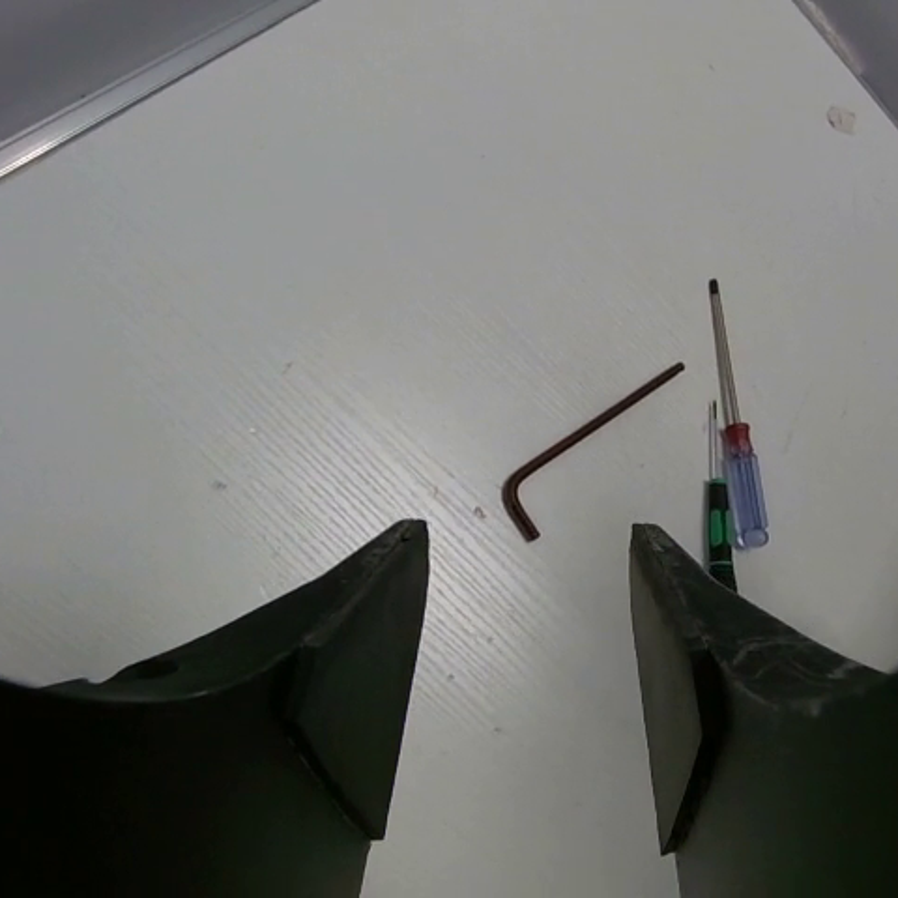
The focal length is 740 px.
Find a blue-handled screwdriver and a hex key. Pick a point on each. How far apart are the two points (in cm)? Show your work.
Blue-handled screwdriver: pixel (743, 476), depth ≈ 43.2 cm
Hex key: pixel (648, 388), depth ≈ 42.9 cm
Difference in the image plane ≈ 7.6 cm
Depth difference = 43.2 - 42.9 = 0.3 cm
Total distance = sqrt(difference in the image plane^2 + depth difference^2) = sqrt(7.6^2 + 0.3^2) = 7.6 cm
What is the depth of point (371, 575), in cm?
11.1
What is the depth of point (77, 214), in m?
0.324
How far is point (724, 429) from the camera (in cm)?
44.7
